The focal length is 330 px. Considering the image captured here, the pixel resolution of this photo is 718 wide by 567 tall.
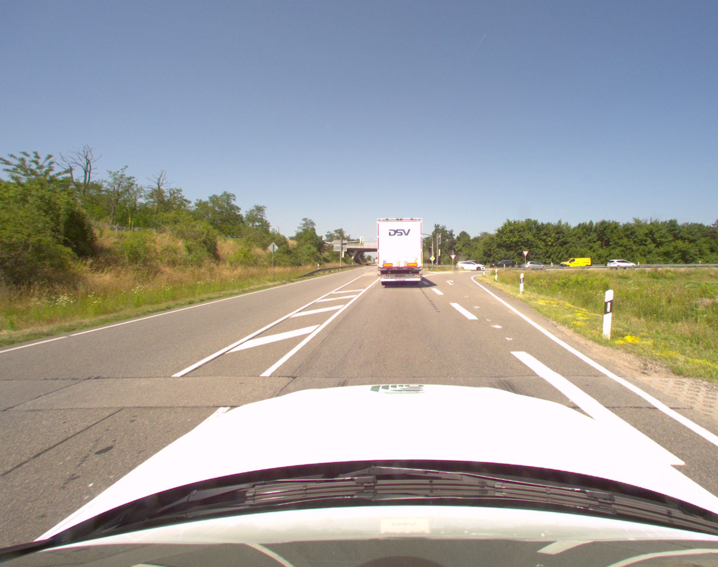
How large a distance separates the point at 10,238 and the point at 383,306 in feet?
42.8

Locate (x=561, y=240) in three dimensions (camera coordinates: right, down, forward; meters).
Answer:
(41.95, -8.70, 63.07)

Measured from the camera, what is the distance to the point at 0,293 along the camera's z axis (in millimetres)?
12583

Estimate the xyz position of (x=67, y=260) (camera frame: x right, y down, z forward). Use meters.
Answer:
(-11.79, -0.99, 14.79)

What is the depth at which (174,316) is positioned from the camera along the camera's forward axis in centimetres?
1026

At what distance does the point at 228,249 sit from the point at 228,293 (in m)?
20.1

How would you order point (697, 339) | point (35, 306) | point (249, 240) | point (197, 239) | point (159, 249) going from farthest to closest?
point (249, 240)
point (197, 239)
point (159, 249)
point (35, 306)
point (697, 339)

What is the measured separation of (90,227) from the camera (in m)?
18.7

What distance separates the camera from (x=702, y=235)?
61297 mm

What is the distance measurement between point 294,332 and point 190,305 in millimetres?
7357

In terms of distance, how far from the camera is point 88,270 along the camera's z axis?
1768 cm

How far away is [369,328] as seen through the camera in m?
7.52

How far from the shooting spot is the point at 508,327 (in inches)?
285

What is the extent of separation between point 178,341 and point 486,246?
70953 mm

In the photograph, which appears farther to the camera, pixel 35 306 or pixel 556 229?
pixel 556 229

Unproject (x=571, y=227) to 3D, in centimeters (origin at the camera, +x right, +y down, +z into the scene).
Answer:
(4714, -1220, 6718)

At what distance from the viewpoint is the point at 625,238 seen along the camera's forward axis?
63858mm

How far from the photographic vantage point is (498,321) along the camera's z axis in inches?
314

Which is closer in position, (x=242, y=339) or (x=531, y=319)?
(x=242, y=339)

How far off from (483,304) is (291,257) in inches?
1480

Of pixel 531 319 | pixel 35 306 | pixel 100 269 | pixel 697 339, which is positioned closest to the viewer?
pixel 697 339

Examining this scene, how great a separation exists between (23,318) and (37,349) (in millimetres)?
5562

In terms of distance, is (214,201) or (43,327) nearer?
(43,327)
